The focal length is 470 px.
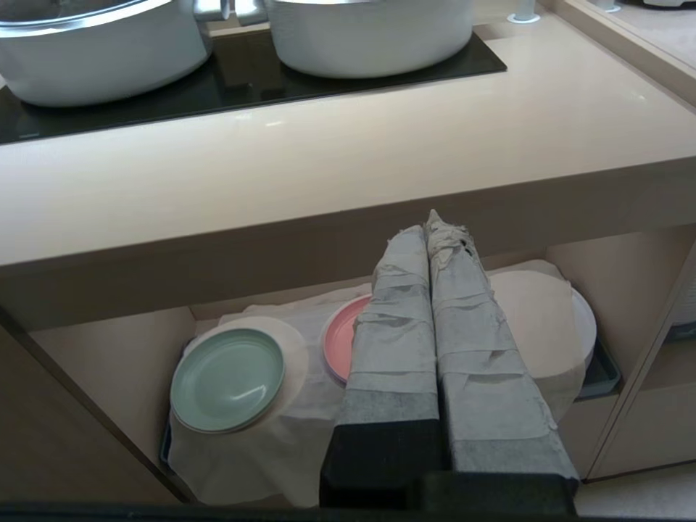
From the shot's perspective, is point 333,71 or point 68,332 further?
point 333,71

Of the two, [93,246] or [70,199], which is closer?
[93,246]

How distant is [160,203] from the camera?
493 millimetres

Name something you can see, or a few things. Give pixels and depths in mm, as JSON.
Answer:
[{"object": "white cloth", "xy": [271, 449], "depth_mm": 758}]

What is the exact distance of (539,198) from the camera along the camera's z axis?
0.447 metres

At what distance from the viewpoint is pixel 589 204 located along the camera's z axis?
0.460 m

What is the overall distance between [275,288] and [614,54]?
0.573m

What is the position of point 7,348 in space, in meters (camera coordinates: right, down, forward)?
(-0.359, 0.093, 0.517)

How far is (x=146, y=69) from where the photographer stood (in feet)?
2.267

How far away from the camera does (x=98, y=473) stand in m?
0.719

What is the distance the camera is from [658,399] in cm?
79.3

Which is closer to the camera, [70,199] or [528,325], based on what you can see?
[70,199]

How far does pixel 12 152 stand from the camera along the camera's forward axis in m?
0.628

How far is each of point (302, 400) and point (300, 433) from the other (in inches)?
2.05

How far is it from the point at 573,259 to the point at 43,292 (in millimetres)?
828

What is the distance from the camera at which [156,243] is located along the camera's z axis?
44.9 centimetres

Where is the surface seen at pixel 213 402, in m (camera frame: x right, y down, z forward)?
(-0.222, 0.234, 0.788)

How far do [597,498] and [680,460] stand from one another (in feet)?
0.720
